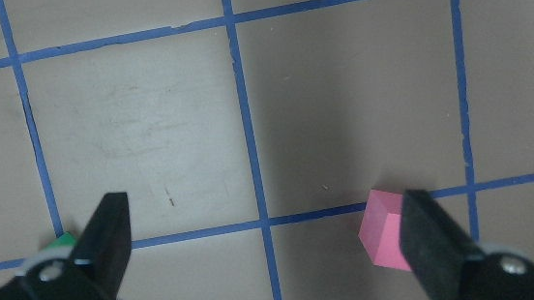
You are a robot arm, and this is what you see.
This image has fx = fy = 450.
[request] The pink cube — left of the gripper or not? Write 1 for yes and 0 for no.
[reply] 0
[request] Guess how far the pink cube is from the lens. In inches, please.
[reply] 18.2 in
